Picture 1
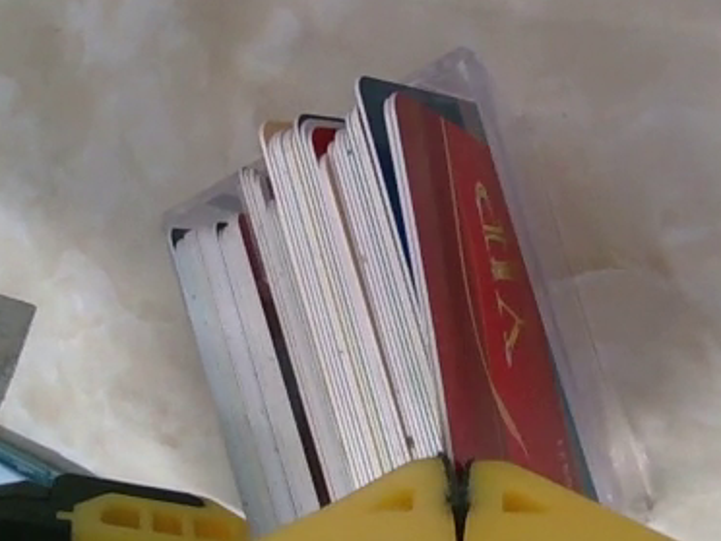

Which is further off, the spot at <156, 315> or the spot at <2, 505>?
I think the spot at <156, 315>.
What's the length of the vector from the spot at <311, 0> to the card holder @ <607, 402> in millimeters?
It's about 134 millimetres.
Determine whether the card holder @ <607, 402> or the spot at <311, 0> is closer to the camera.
The card holder @ <607, 402> is nearer the lens.
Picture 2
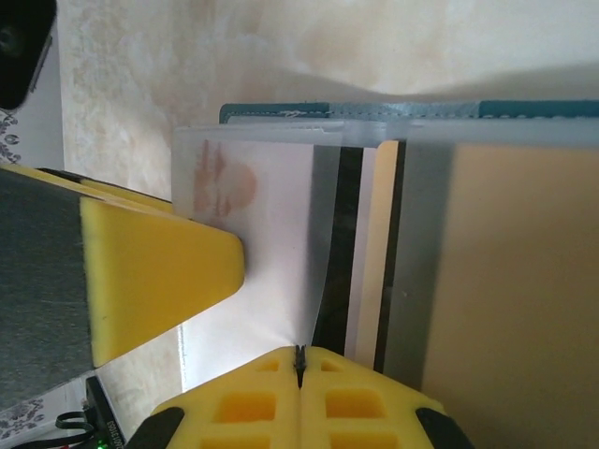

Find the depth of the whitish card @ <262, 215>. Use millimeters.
It's roughly 101 millimetres from the lens.
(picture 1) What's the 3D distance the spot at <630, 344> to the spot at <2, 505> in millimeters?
I get 153 millimetres.
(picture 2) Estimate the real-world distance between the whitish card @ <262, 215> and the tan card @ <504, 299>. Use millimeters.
They're about 61 millimetres apart.
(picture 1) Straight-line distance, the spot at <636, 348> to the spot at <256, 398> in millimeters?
My estimate is 86 millimetres.
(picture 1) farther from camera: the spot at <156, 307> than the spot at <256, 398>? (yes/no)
Yes.
